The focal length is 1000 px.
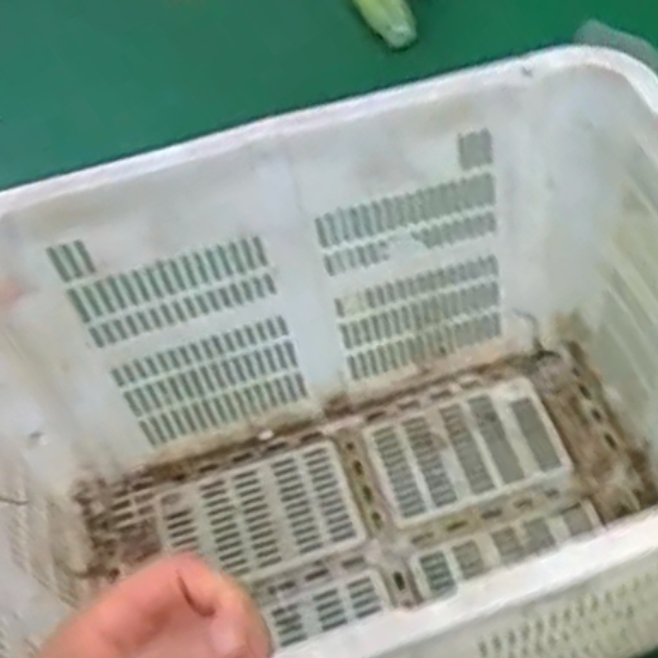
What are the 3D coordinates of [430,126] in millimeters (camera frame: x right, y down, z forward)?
(92, -177, 909)

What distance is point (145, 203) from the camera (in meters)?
0.898

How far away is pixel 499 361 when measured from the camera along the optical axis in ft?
3.698

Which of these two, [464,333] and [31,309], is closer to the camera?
[31,309]

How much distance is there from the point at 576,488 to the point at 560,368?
156mm

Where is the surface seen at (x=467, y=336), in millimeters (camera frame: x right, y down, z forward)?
(155, 8, 1116)

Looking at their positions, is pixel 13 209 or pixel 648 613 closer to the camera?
pixel 648 613

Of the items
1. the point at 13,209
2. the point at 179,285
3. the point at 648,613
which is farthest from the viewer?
the point at 179,285

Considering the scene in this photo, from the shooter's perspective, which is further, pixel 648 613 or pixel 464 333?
pixel 464 333

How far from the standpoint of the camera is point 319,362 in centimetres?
109.7

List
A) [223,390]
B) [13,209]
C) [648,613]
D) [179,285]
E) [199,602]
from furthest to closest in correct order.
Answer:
[223,390] → [179,285] → [13,209] → [648,613] → [199,602]

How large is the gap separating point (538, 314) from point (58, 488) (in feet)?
1.781

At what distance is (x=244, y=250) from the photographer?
0.972 meters

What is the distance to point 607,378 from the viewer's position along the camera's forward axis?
1.131 m

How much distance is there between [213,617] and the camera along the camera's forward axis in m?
0.399

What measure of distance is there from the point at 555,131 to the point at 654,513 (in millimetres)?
463

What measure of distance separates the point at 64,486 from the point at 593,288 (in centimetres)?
60.2

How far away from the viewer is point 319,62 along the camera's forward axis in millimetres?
1774

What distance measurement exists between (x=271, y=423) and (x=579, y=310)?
365 mm

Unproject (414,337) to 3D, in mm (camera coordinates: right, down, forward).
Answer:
(96, 10, 1107)

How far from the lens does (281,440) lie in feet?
3.643

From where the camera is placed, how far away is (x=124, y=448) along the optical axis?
42.91 inches

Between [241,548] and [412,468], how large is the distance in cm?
19.4
